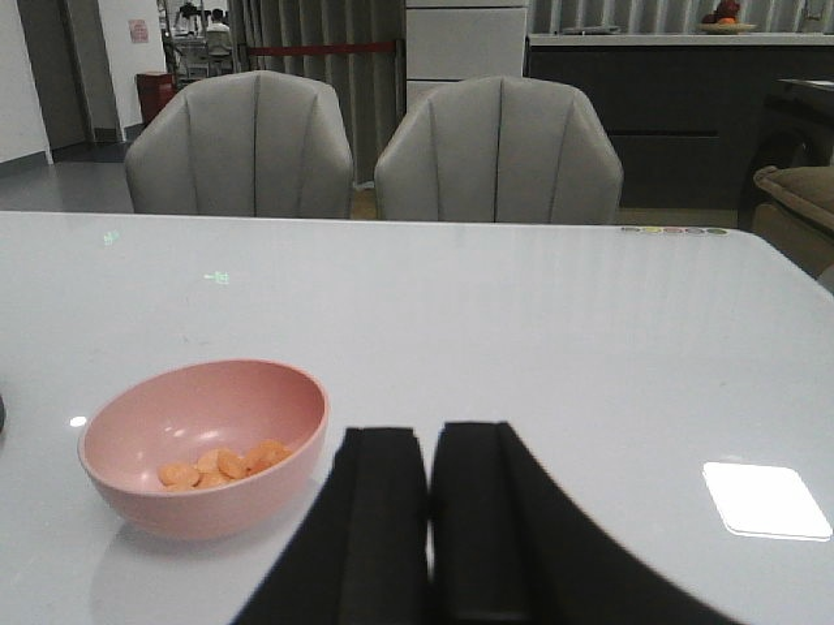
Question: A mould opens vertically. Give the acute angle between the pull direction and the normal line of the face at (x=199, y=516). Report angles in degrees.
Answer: About 76°

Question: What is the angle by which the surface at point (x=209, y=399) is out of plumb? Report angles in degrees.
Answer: About 33°

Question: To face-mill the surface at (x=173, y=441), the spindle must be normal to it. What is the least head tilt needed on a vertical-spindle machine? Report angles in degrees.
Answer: About 51°

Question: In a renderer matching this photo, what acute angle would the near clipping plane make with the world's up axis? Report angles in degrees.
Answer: About 24°

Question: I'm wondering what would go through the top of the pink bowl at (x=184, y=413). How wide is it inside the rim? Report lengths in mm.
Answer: About 126 mm

